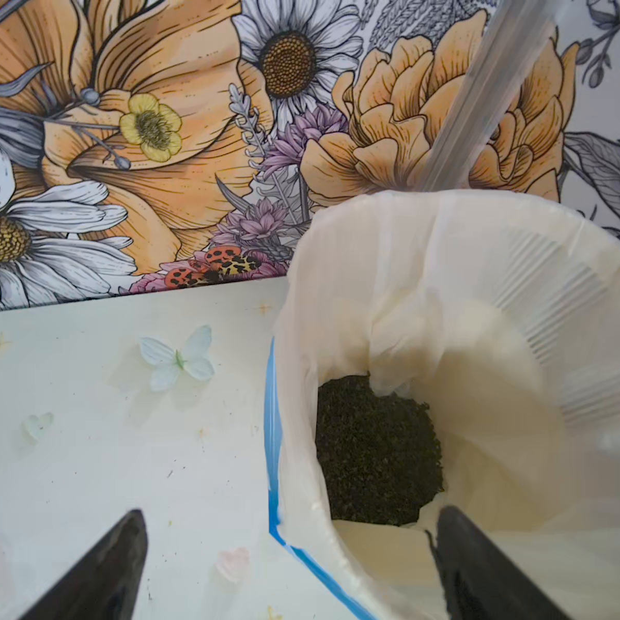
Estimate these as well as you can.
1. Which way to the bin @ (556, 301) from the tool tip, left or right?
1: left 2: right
2
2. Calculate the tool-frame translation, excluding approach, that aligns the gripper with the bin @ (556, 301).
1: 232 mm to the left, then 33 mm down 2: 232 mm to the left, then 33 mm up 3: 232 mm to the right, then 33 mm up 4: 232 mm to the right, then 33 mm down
4
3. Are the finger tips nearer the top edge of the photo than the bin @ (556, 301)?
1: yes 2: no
2
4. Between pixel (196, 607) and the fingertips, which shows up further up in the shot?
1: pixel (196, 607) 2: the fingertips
2
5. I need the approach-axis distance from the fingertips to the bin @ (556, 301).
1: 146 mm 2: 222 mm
2
